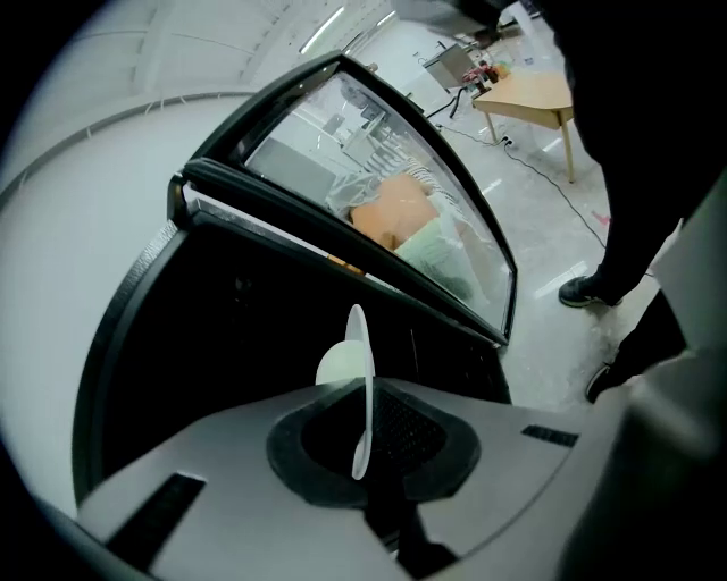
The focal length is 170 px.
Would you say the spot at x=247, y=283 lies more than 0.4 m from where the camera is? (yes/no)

no

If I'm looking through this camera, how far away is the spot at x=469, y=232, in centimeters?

45.4 cm

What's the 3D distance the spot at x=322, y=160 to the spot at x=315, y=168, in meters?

0.021 m

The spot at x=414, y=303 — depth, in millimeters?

313 mm

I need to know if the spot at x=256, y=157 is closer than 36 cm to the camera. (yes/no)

yes

